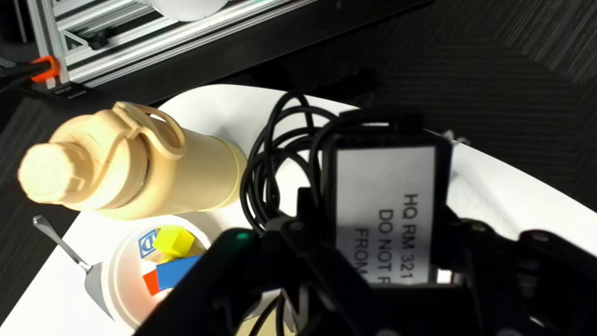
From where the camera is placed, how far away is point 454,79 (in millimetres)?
1169

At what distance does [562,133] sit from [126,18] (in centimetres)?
126.2

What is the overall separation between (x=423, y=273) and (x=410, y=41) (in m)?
1.212

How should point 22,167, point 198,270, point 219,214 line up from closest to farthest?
point 198,270, point 22,167, point 219,214

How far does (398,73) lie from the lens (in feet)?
3.957

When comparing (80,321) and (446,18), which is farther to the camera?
(446,18)

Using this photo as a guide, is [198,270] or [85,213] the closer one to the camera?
[198,270]

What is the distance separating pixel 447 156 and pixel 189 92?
430 mm

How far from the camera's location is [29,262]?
1374 millimetres

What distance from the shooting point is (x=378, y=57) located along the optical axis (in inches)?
48.03

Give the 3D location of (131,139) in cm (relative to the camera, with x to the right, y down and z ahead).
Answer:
(-12.1, -2.1, 24.4)

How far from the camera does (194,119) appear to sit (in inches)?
19.20

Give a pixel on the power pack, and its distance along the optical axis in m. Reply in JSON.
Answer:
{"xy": [384, 210], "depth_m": 0.139}

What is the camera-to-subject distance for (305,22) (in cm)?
46.8

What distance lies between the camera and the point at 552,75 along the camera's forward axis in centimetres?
111.7

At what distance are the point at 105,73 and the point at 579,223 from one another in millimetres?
638

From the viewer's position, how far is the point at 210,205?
1.294ft

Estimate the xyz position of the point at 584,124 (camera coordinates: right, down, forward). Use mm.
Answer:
(907, -143, 1099)
